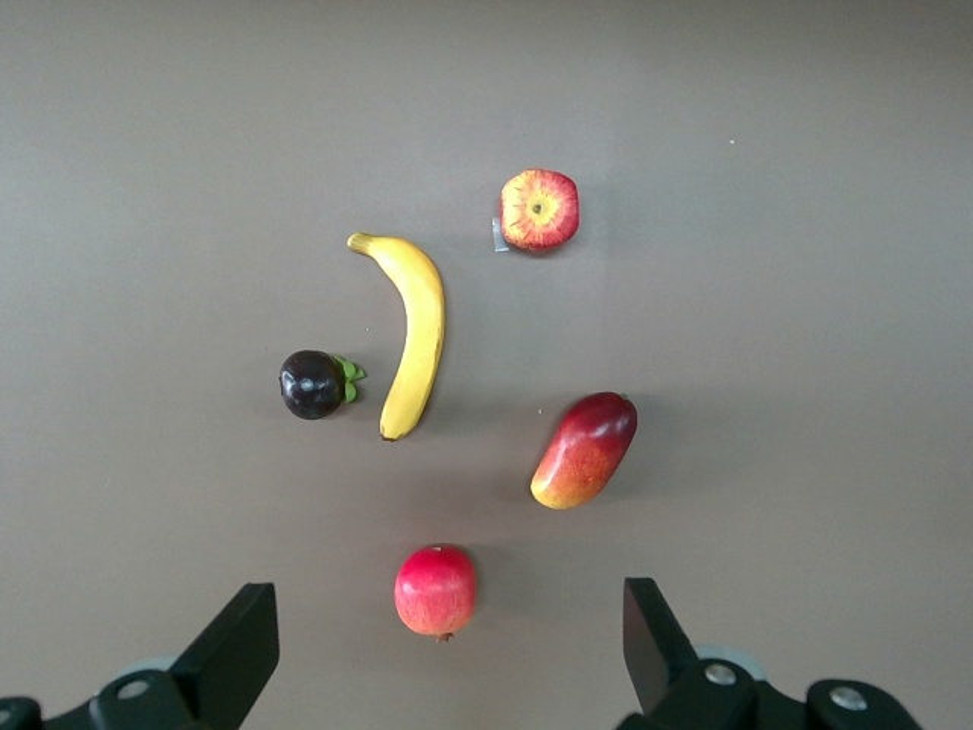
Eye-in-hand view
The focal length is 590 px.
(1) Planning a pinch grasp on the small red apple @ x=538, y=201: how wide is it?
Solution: 63 millimeters.
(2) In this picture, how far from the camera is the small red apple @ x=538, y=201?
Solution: 475 millimeters.
